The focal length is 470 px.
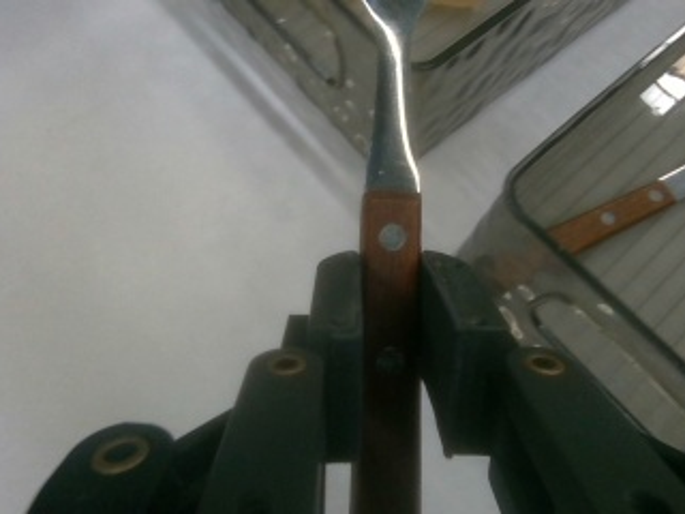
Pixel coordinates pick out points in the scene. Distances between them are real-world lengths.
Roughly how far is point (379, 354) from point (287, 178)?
14.5 centimetres

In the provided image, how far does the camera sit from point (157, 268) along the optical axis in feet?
0.664

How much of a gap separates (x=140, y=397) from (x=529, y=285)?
0.505 ft

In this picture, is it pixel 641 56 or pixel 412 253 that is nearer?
pixel 412 253

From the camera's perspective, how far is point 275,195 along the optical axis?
0.703 ft

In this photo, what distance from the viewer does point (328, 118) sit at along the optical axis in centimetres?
22.6

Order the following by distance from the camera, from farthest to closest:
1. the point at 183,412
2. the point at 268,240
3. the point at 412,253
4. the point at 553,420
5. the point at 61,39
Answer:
the point at 61,39 → the point at 268,240 → the point at 183,412 → the point at 412,253 → the point at 553,420

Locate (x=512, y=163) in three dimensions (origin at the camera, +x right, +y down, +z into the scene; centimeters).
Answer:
(8.2, -4.5, 22.2)

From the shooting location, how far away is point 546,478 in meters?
0.053

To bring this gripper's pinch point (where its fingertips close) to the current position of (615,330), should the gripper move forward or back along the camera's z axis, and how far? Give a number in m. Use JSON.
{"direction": "forward", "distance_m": 0.018}

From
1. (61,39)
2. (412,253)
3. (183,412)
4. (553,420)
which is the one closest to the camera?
(553,420)

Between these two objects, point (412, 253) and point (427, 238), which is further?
point (427, 238)

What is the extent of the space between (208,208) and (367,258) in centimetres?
14.2

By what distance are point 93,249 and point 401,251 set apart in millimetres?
168

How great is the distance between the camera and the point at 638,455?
50 millimetres

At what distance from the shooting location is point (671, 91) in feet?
0.776

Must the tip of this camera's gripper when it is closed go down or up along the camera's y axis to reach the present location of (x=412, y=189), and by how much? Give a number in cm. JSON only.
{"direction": "up", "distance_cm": 1.9}

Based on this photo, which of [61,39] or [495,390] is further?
[61,39]

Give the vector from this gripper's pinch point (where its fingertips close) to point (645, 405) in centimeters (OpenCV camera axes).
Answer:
(8.7, 4.1, 3.4)

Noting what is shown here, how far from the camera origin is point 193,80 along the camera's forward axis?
231 mm

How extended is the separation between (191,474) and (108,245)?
0.556ft

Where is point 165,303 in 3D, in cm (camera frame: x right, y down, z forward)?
(-7.5, 2.0, 19.8)

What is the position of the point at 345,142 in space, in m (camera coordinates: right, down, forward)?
(0.002, -0.055, 0.223)

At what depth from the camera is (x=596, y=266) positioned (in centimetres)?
20.8

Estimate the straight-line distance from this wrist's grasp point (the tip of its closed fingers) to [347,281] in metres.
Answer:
0.029

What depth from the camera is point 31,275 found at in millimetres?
200
